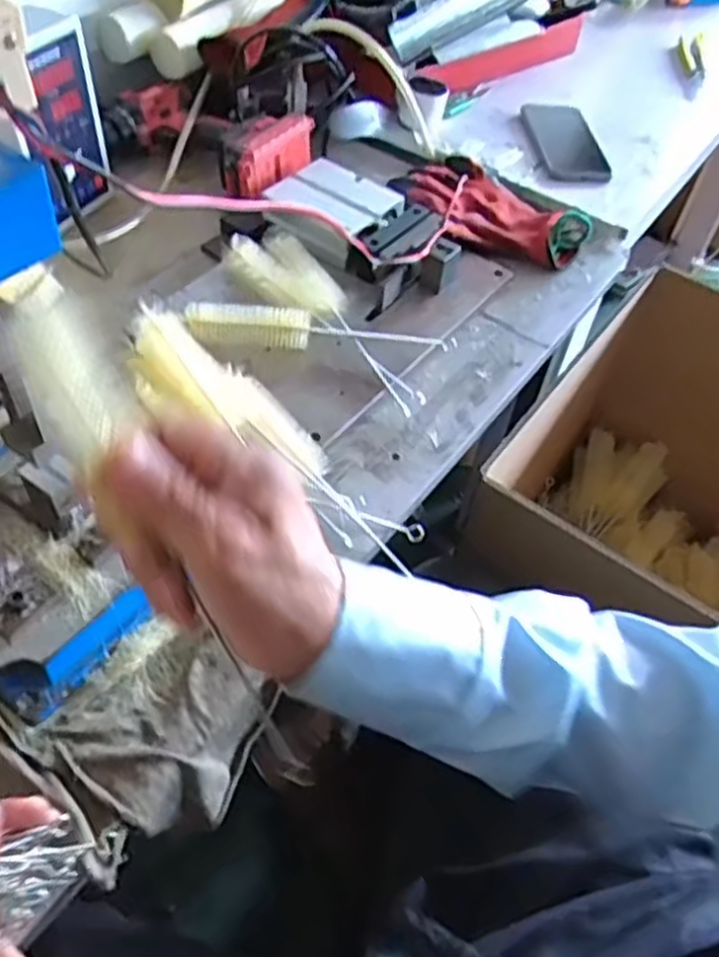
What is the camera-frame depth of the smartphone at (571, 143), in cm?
92.1
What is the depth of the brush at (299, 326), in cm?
67.7
